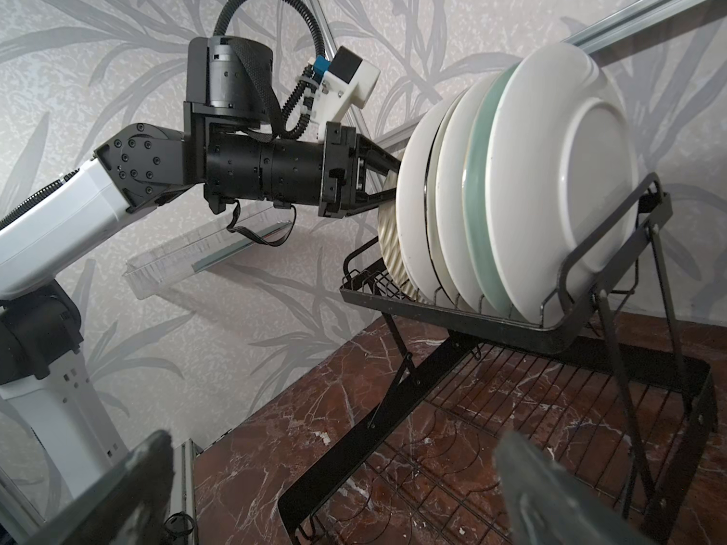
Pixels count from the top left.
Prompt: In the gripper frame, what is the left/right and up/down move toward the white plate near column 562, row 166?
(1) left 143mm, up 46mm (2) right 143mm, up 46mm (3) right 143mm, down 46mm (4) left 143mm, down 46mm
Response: (2)

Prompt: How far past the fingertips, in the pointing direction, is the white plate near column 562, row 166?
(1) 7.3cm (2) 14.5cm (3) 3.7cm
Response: (2)

